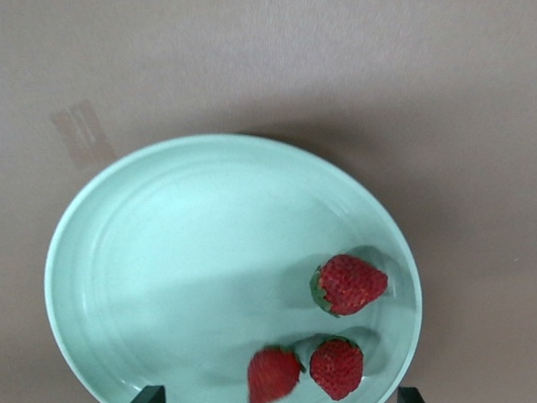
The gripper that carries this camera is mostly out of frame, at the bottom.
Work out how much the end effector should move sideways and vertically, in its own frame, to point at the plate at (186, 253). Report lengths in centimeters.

To line the gripper up with the plate at (186, 253) in its own frame, it should move 5.7 centimeters to the left and 5.4 centimeters up.

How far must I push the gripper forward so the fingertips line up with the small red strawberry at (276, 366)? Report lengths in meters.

To be level with the small red strawberry at (276, 366), the gripper must still advance 0.064 meters.

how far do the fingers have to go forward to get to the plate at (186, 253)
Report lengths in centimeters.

Projected onto the approach axis, the distance from the fingertips to the plate at (186, 253) comes to 6.0 centimeters.

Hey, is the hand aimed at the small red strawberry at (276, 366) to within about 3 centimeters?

Yes

